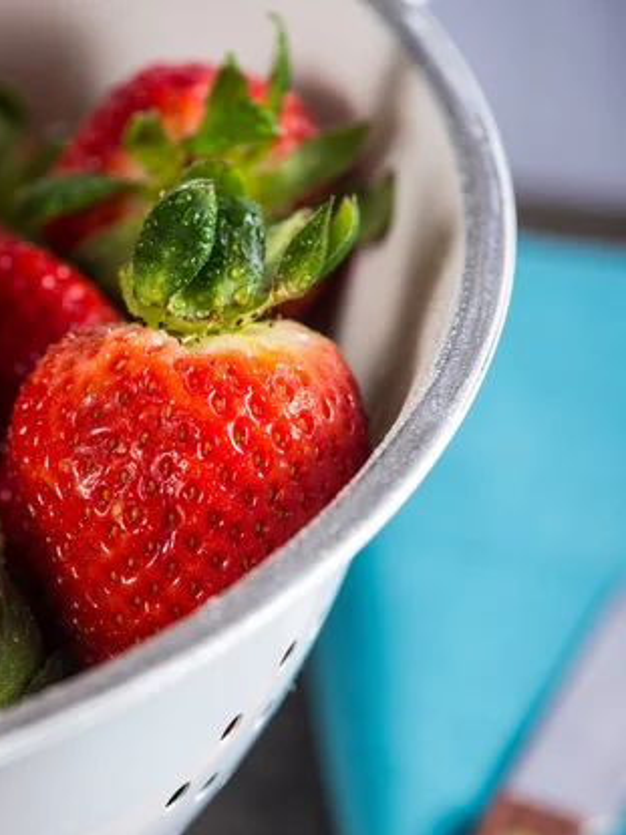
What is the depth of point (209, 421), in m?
0.285
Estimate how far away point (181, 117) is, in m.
0.345
